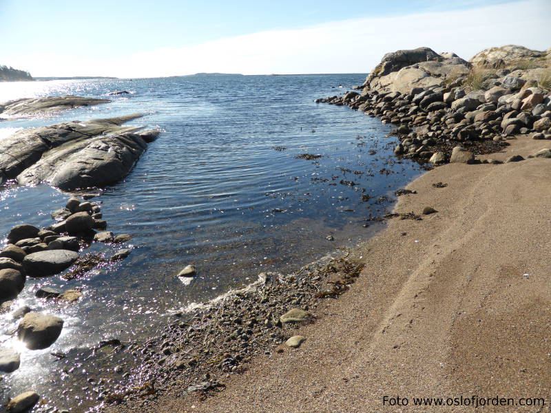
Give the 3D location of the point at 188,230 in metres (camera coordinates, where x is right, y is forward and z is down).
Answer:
(-2.54, 9.36, 0.71)

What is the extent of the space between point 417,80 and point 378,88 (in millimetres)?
9274

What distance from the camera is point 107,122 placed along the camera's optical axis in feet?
79.1

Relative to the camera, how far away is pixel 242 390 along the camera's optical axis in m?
4.51

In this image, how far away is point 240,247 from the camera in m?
8.39

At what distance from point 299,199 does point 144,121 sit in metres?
24.6

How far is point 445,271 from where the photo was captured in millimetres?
6316

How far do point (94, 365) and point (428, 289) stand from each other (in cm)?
583

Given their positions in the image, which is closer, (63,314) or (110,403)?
(110,403)

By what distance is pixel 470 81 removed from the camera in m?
26.8

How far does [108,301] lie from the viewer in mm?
6633

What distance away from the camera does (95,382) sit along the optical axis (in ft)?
16.1

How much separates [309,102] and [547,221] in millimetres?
42104

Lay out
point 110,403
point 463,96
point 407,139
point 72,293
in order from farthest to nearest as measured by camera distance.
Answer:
point 463,96 → point 407,139 → point 72,293 → point 110,403

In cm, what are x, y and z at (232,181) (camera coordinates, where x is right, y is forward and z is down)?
(-181, 1354, -106)

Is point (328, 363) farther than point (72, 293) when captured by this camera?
No

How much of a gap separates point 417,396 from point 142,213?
946 centimetres

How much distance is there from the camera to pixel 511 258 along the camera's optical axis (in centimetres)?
625

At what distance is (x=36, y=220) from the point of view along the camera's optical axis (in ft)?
34.8

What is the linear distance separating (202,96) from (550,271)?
2528 inches

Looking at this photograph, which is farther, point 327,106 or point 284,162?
point 327,106

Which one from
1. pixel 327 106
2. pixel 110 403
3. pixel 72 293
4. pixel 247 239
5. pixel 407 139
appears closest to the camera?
pixel 110 403

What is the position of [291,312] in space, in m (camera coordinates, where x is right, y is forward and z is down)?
(0.30, 5.97, 1.98)
